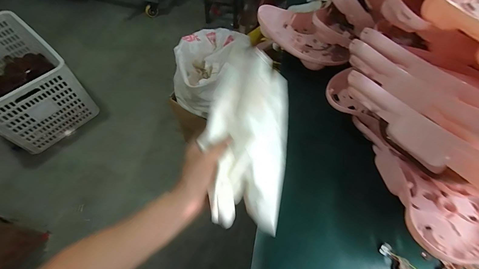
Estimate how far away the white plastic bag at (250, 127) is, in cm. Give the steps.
Edges: (243, 50), (229, 227)
Real size ≈ 29.1 cm
Size in the image = √((243 - 229)² + (227 - 50)²) = 178 px
Focal length ≈ 240 px
Distance = focal length × real size / size in the image = 240 × 29.1 / 178 = 39.2 cm
